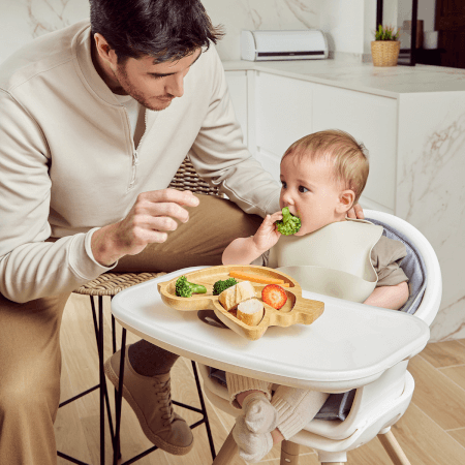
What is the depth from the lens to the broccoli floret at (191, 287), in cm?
99.5
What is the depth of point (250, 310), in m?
0.916
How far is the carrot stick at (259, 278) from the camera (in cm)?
107.5
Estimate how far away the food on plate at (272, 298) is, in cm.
97.1
